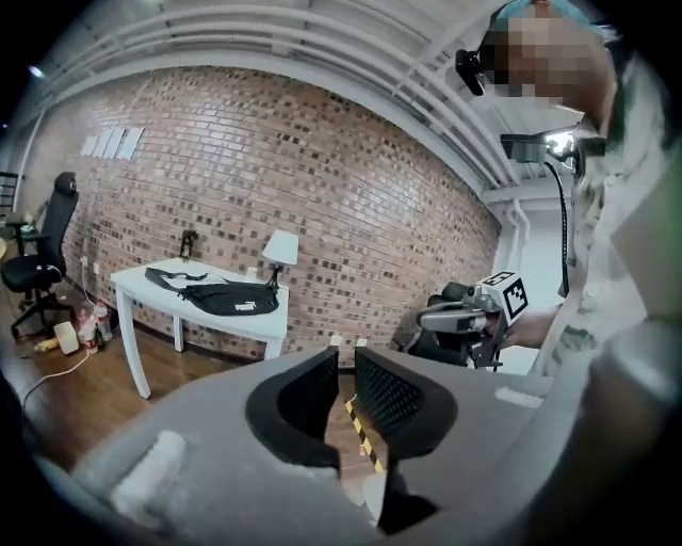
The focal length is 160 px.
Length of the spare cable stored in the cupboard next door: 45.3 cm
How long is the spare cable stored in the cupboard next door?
45.3 cm

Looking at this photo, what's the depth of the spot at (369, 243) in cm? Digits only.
124.3

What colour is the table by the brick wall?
White

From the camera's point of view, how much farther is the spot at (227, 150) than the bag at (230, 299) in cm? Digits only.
26.3

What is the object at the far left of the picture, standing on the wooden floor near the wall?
It is a black office chair with a tall back.

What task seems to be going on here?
Handling a waist bag with hand-held grippers

